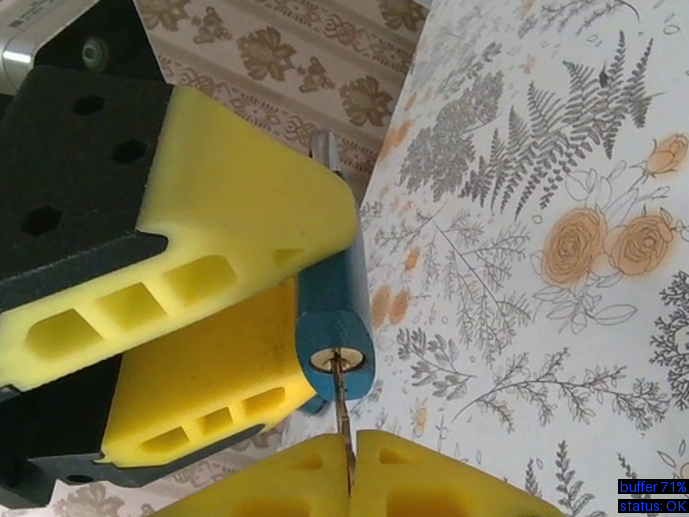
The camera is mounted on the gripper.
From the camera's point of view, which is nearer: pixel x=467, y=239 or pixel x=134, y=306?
pixel x=134, y=306
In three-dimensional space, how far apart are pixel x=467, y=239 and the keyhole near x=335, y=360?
around 26.7 cm
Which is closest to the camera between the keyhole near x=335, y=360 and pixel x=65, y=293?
pixel x=65, y=293
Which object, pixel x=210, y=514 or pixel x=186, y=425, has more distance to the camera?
pixel x=186, y=425
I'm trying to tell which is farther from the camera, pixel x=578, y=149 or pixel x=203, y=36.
pixel x=203, y=36
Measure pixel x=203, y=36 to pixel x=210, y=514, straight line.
around 65.8 cm
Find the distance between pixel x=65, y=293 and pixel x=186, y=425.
around 5.3 cm
